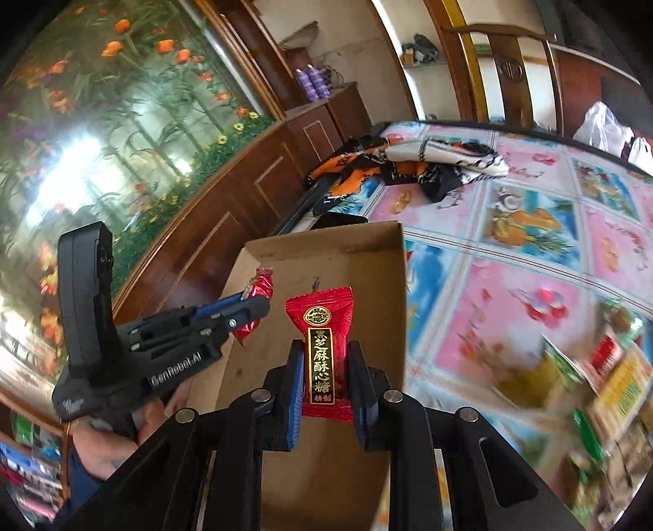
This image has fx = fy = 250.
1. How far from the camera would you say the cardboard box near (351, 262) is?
27.9 cm
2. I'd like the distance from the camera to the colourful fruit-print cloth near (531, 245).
19.8 cm
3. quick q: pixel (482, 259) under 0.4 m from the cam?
yes
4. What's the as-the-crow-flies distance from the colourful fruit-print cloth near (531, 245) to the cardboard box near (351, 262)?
20.9 cm
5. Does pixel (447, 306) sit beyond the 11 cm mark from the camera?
yes
